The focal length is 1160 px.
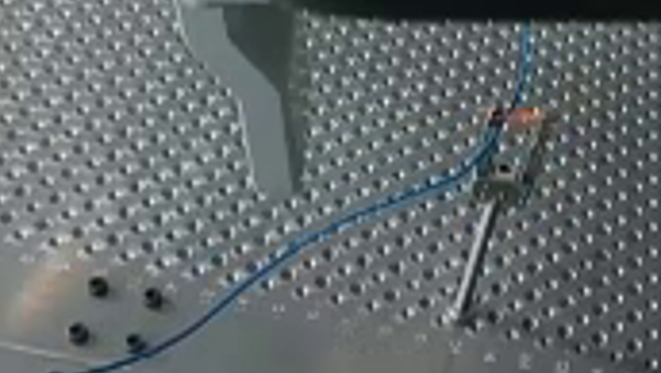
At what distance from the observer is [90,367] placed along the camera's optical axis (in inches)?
24.40

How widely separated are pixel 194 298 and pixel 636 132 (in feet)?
1.035

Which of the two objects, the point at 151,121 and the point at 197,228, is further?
the point at 151,121

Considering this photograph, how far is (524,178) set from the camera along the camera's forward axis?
0.567m

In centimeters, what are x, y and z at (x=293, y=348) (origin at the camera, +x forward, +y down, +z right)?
(63.7, 8.6, -1.9)

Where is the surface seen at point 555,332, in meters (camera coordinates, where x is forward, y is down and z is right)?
(0.657, 0.082, 0.127)

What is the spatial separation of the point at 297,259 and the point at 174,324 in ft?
0.262

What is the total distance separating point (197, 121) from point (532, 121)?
0.870ft

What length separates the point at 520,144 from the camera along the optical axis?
551 mm

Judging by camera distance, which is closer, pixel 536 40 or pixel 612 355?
pixel 612 355

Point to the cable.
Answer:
[236, 294]

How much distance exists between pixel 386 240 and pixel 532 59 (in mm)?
197

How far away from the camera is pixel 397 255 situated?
68.3cm

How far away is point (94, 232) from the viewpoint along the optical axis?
0.675 m

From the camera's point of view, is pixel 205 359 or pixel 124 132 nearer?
pixel 205 359

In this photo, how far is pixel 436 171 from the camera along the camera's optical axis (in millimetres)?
729

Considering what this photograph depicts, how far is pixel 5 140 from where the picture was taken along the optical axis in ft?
2.339

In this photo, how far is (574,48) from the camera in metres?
0.816
